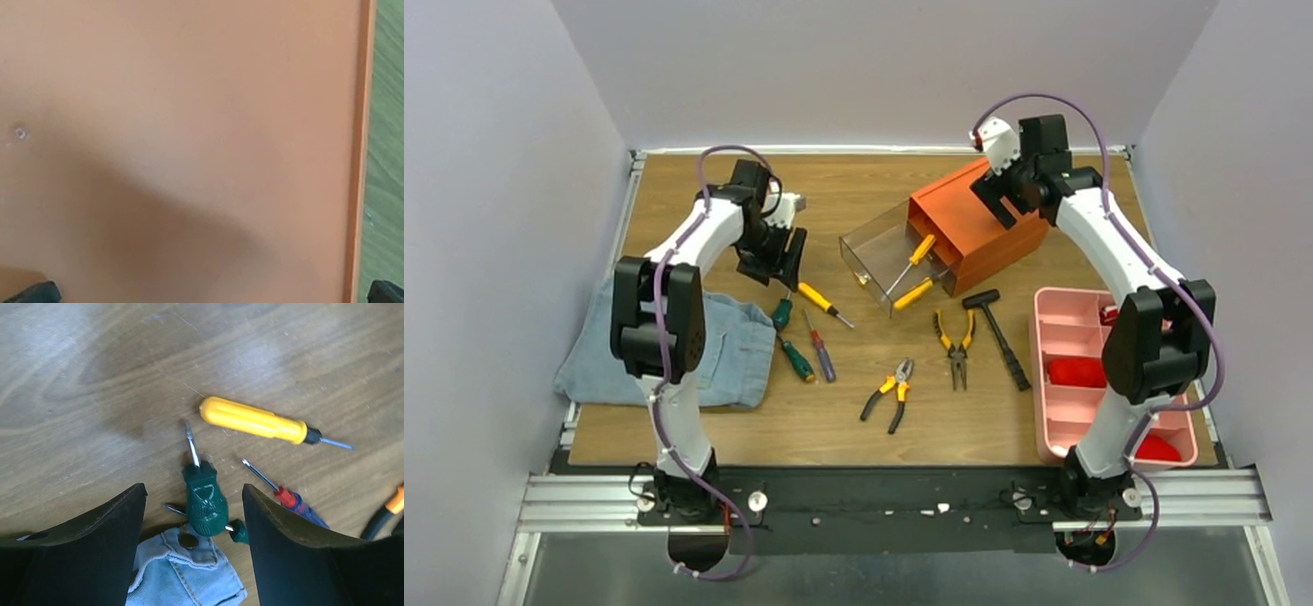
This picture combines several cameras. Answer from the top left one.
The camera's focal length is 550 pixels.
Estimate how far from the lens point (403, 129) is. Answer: Around 40.1 centimeters.
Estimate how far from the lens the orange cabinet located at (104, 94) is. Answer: Around 15.6 centimeters.
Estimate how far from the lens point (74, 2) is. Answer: Around 15.1 centimeters.
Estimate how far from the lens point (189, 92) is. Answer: Around 16.7 centimeters.
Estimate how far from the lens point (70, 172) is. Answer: Around 15.3 centimeters.
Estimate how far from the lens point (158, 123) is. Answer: Around 16.3 centimeters.
